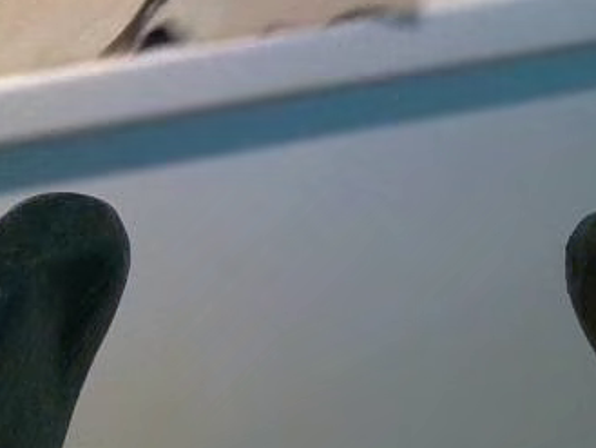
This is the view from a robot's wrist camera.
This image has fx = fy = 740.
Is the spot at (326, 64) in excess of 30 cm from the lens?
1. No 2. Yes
2.
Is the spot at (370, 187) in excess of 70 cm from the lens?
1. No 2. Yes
1.
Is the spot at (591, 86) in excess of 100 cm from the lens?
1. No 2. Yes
1.
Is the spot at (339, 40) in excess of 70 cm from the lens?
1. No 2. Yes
1.
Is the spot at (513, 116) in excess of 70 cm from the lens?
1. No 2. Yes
1.
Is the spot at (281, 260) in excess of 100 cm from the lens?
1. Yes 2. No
2.
